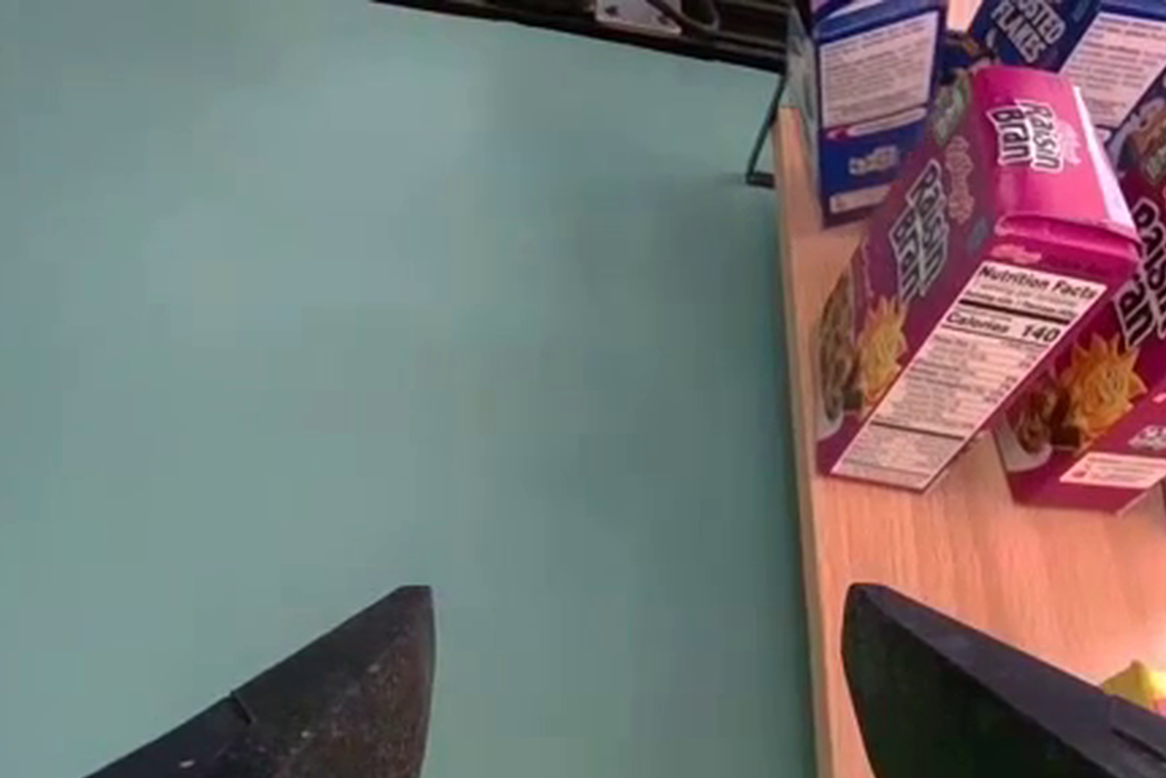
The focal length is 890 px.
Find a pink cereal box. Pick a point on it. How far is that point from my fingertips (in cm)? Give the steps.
Where the fingertips would meet: at (665, 630), depth ≈ 10.9 cm
Pink cereal box: at (996, 253), depth ≈ 23.2 cm
Ahead = object depth - fingertip depth = 23.2 - 10.9 = 12.3 cm
Right of the fingertips ≈ 10.0 cm
Down from the fingertips ≈ -7.8 cm
Straight-line distance = √(ahead² + right² + down²) = √(12.3² + 10.0² + (-7.8)²) = 17.7 cm
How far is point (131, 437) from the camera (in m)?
0.339
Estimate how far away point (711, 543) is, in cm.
35.3
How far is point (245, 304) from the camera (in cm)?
38.1
